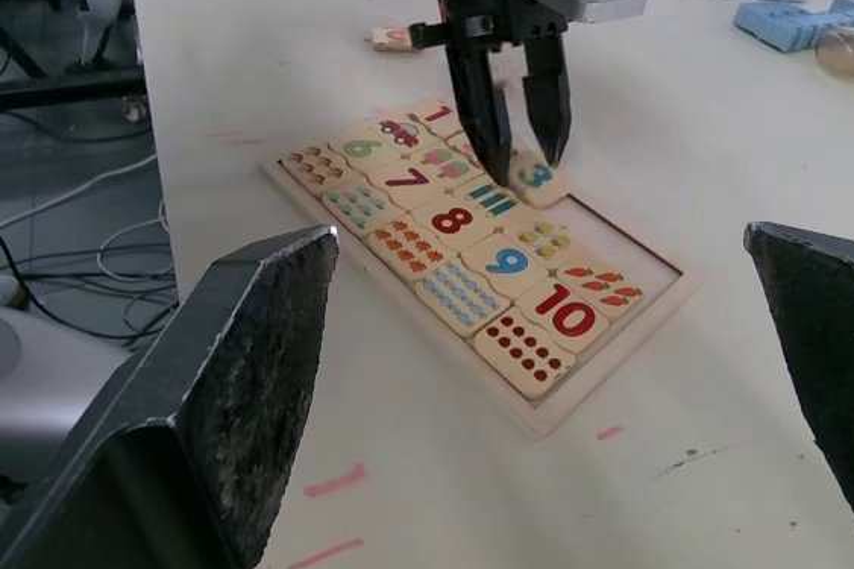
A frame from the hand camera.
How wide is the tile at x=513, y=345, so I know how far to open the claw?
Options: 0.036 meters | 0.058 meters
-> 0.036 meters
How far from the puzzle board at x=537, y=299 is the tile at x=513, y=345?
Options: 0.042 meters | 0.028 meters
-> 0.028 meters
Range to the puzzle board?
Options: 0.098 meters | 0.060 meters | 0.263 meters | 0.161 meters
-> 0.263 meters
Along the viewing direction, how far away is the tile at x=513, y=345?
Options: 0.243 meters | 0.445 meters
-> 0.243 meters
